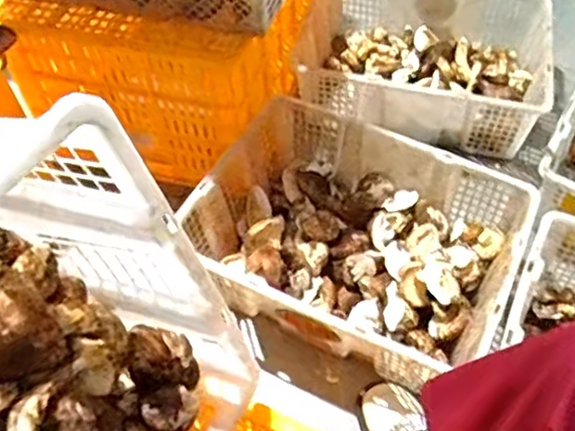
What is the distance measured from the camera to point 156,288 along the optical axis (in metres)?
0.52

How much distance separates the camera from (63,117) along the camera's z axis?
346 millimetres

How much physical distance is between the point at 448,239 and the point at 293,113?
33.9 cm

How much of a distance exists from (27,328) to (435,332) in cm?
61.8

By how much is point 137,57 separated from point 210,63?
12.0cm

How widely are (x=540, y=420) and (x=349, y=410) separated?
0.42 metres

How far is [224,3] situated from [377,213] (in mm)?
402

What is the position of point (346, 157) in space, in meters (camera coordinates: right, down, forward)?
(0.100, -0.098, 1.041)

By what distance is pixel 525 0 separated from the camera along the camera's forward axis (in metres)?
1.13

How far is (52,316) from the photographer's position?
47.0cm

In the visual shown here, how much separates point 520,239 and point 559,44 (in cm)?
97.8

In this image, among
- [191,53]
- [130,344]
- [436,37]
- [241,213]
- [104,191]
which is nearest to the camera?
[104,191]

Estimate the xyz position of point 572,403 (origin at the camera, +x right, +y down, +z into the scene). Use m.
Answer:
(0.223, 0.147, 0.468)

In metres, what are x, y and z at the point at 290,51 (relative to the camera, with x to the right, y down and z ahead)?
(0.007, -0.306, 1.159)

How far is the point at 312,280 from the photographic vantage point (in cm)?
95.8

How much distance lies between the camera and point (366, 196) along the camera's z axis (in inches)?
39.43

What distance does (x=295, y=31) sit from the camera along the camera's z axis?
1167 mm

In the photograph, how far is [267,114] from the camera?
108.1 cm

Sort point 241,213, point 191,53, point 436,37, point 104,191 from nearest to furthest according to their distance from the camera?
point 104,191
point 191,53
point 241,213
point 436,37

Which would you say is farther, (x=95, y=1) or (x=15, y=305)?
(x=95, y=1)

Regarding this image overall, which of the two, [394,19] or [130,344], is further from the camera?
[394,19]

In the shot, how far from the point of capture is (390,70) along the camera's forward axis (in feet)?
3.90

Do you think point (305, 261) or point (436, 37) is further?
point (436, 37)
